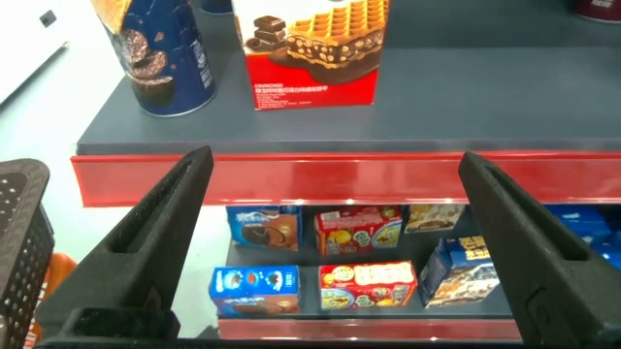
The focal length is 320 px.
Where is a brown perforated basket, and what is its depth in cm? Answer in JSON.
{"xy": [26, 240], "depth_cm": 23.4}
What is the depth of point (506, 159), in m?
0.215
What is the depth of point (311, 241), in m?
0.559
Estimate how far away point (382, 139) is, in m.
0.216
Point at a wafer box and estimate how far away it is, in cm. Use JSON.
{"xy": [311, 39], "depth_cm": 20.1}
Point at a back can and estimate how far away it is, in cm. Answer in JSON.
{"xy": [151, 27], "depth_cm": 19.2}
